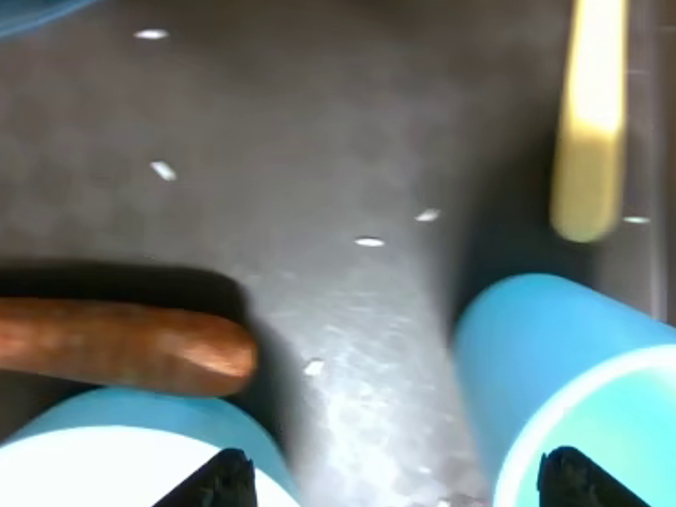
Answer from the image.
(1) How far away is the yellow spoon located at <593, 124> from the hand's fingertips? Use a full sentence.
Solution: The yellow spoon located at <593, 124> is located 145 millimeters from the end effector's fingertips.
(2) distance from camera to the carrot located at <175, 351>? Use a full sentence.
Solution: The distance from the camera to the carrot located at <175, 351> is 176 millimeters.
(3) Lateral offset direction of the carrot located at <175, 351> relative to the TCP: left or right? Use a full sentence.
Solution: With the gripper as reference, the carrot located at <175, 351> sits to the left.
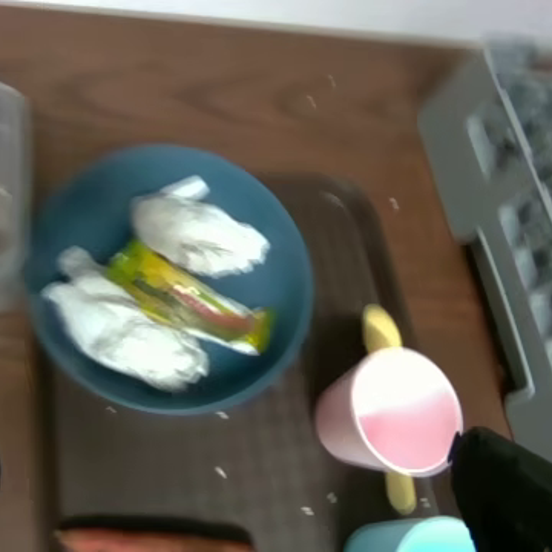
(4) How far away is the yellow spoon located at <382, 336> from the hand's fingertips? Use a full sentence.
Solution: The yellow spoon located at <382, 336> is located 344 millimeters from the end effector's fingertips.
